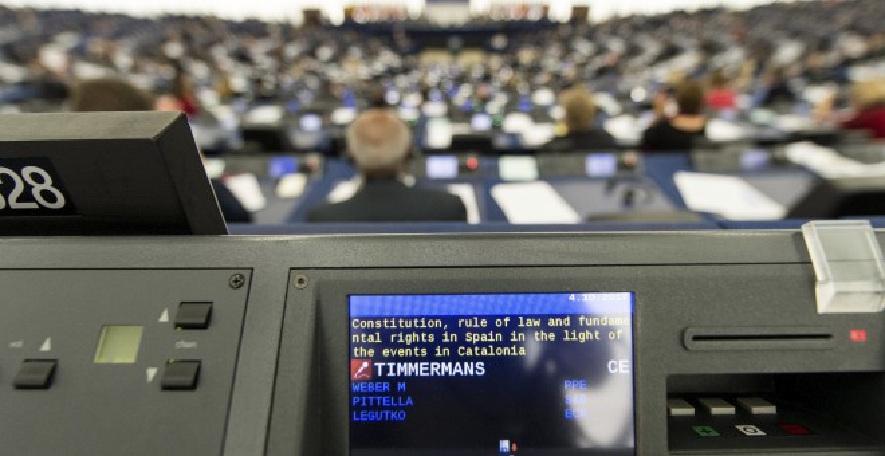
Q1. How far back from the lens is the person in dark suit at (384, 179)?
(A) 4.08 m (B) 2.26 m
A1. B

